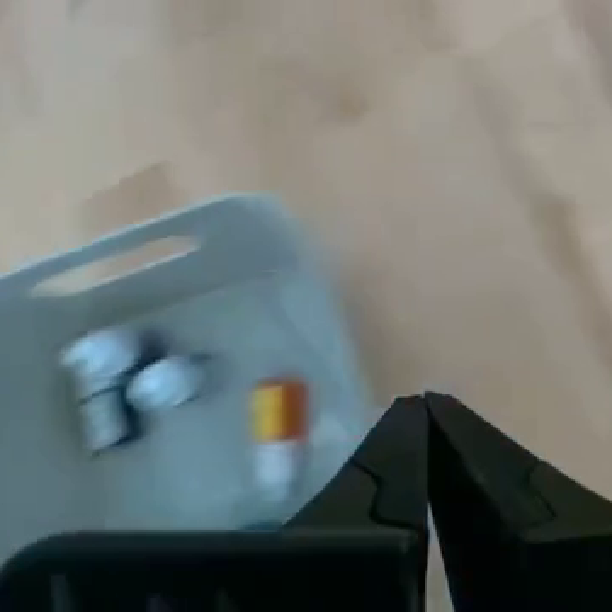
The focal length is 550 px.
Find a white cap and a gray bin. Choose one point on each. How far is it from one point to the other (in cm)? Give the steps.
White cap: pixel (165, 385), depth ≈ 20.3 cm
Gray bin: pixel (237, 298), depth ≈ 23.2 cm
Offset in the image plane ≈ 3.8 cm
Depth offset = 23.2 - 20.3 = 2.9 cm
Distance = √(offset in the image plane² + depth offset²) = √(3.8² + 2.9²) = 4.8 cm
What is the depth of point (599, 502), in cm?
6.4
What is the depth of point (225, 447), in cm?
23.1
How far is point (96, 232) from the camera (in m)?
0.24
